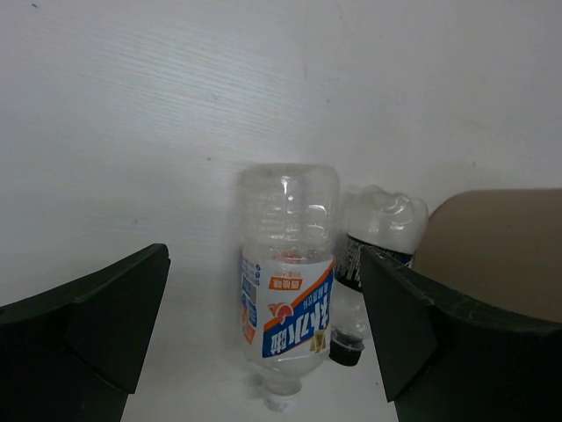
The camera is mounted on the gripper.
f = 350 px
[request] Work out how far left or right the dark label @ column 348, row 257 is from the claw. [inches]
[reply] 2.6 in right
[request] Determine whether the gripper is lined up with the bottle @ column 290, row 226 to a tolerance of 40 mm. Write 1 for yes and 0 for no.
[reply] 0
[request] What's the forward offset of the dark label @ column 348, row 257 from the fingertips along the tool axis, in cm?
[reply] 7.3 cm
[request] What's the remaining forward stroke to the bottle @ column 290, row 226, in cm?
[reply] 7.3 cm
